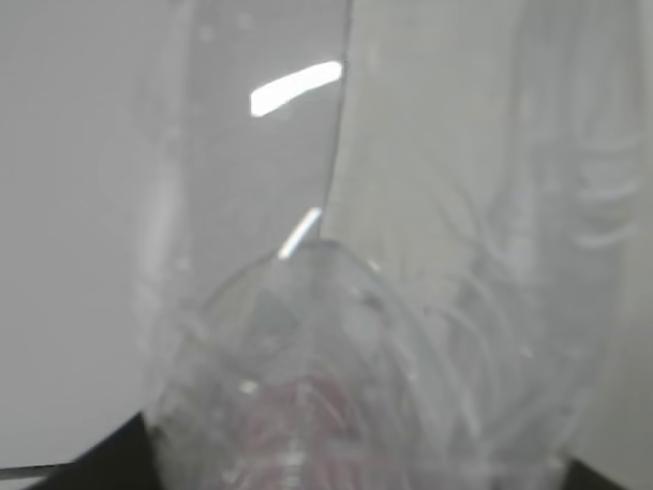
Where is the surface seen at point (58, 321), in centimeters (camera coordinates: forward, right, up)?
(31.9, -16.1, -4.5)

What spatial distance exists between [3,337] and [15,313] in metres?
0.016

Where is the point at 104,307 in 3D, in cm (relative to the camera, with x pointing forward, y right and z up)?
(31.7, -13.3, -3.7)

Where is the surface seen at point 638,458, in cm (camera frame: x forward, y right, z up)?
(23.5, 13.5, -9.2)

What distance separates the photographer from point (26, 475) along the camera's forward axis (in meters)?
0.319

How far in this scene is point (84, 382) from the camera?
327 mm

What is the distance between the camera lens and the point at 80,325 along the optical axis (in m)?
0.320

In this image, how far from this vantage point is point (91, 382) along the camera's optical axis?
0.327 meters

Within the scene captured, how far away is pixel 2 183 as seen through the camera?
304mm

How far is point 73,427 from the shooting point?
0.327 meters

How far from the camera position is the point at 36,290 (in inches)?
12.41

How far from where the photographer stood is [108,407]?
0.328 meters

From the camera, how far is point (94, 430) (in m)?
0.329
